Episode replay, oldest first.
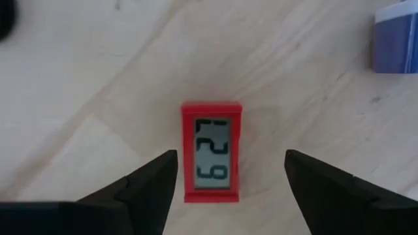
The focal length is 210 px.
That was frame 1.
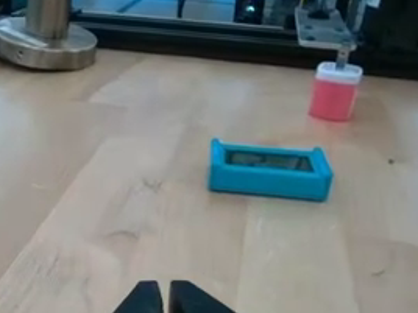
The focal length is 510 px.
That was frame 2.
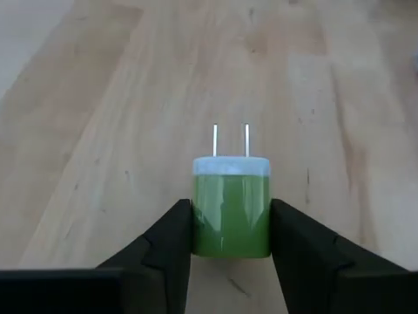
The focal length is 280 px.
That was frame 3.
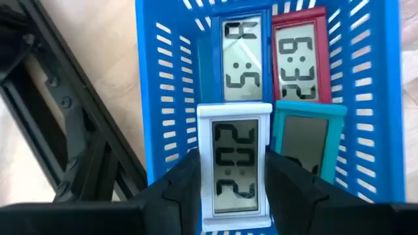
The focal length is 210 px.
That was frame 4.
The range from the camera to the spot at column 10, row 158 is 24.4 cm.
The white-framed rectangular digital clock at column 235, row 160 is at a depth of 10.6 cm.
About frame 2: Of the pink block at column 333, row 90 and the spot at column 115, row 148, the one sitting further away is the pink block at column 333, row 90.
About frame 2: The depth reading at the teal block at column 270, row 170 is 27.2 cm.
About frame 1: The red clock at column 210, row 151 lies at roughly 12.4 cm from the camera.
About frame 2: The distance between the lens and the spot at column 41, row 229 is 22.1 cm.
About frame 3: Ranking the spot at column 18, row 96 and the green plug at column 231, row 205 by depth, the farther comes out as the spot at column 18, row 96.
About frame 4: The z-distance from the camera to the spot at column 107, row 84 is 19.8 cm.
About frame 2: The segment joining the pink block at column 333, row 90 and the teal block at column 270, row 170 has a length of 12.7 cm.
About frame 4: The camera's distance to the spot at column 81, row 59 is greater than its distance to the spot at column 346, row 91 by 8.8 cm.
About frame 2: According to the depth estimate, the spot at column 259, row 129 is 35.5 cm from the camera.
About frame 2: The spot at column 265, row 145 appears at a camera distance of 33.5 cm.
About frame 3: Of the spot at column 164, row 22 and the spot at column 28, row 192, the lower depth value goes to the spot at column 28, row 192.
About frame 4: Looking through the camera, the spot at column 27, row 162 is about 23.5 cm away.
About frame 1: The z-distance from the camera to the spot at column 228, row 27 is 11.9 cm.
